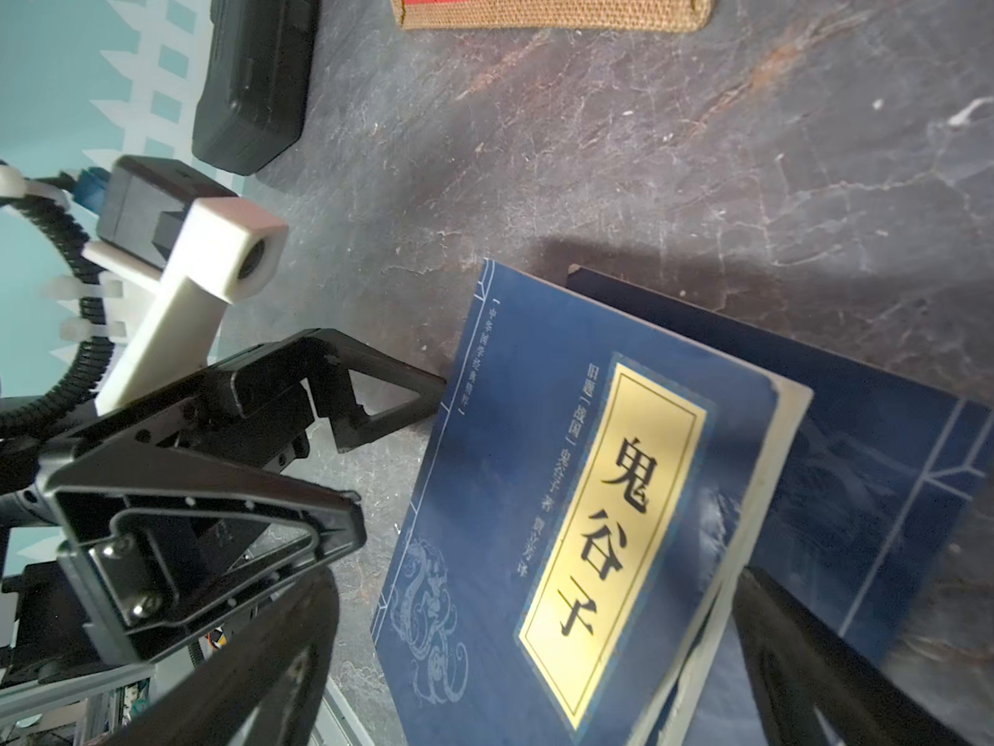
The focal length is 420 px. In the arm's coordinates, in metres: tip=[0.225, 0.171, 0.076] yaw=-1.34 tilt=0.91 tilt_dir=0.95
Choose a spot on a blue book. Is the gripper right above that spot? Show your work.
Blue book: pixel (608, 445)
Where the gripper would land: (606, 573)
Error right in the picture ≈ 0.001 m
Error up in the picture ≈ 0.033 m
Picture right, in the arm's axes = (cos(yaw), sin(yaw)) = (cos(-1.34), sin(-1.34)) = (0.229, -0.973)
Picture up, in the arm's axes = (-sin(yaw), cos(yaw)) = (0.973, 0.229)
Move = error right × picture right + error up × picture up = 0.001 × (0.229, -0.973) + 0.033 × (0.973, 0.229) = (0.032, 0.007) m
New position = tip + move = (0.225, 0.171) + (0.032, 0.007) = (0.257, 0.178) m
Length of the move = √(0.032² + 0.007²) = 0.033 m
Lined up (within 0.02 m)? 0.033 ≥ 0.02, so no
